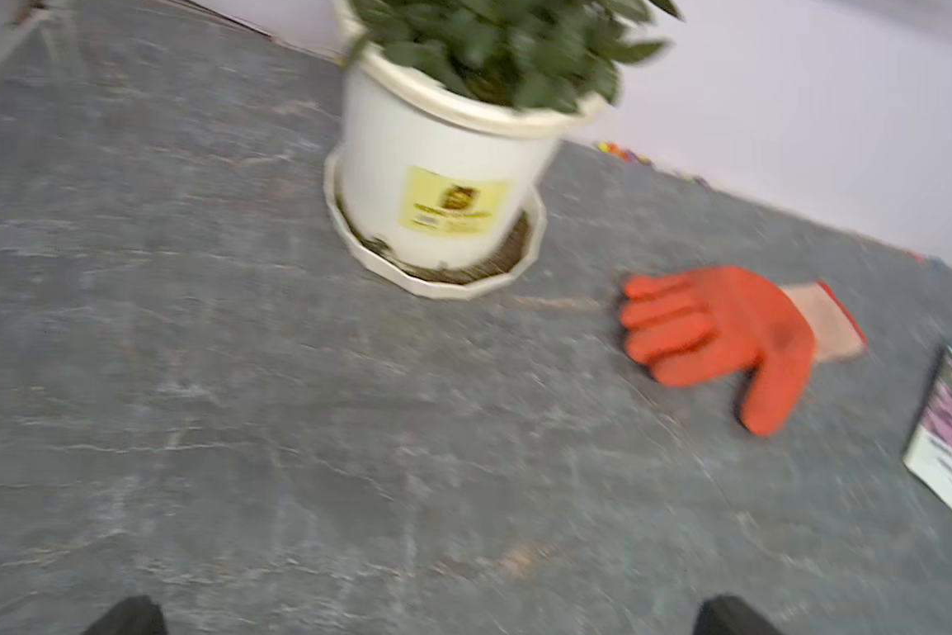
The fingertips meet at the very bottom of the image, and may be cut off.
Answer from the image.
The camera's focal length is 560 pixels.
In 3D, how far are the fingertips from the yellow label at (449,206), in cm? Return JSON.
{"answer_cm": 27}
